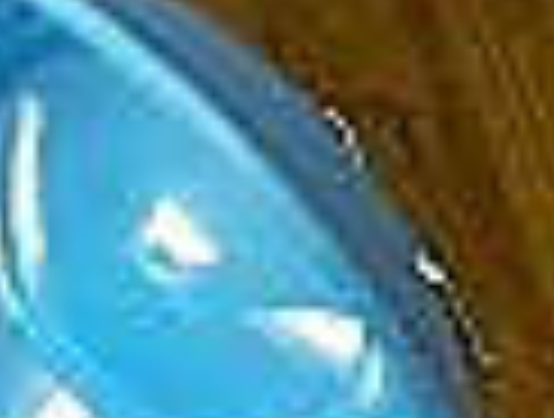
est. distance the point at (95,159) to the point at (331,249) (m): 0.101
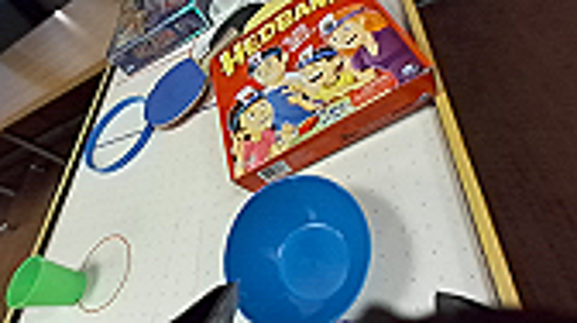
est. distance the point at (39,60) to the point at (564,176) (m): 2.015
